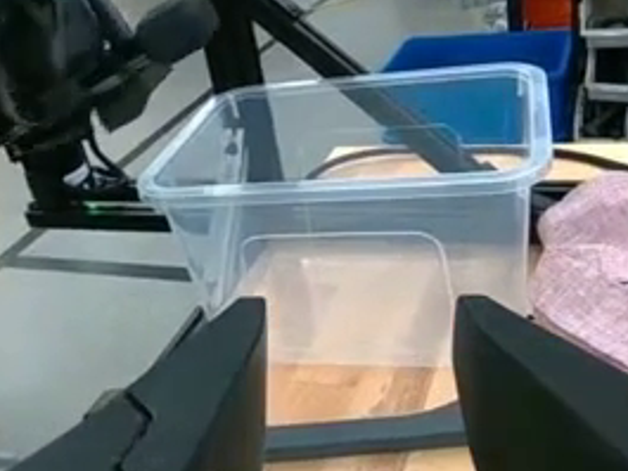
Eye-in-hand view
Question: Let me know the depth of the surface at (69,242).
Answer: around 2.62 m

Question: need distance the surface at (55,386) to the surface at (69,242)
Answer: around 0.81 m

Question: For the surface at (150,278) and the surface at (55,386), which is farther from the camera?
Answer: the surface at (150,278)

Question: How far off is the surface at (72,363) from whoever took this picture?
Answer: around 2.01 m

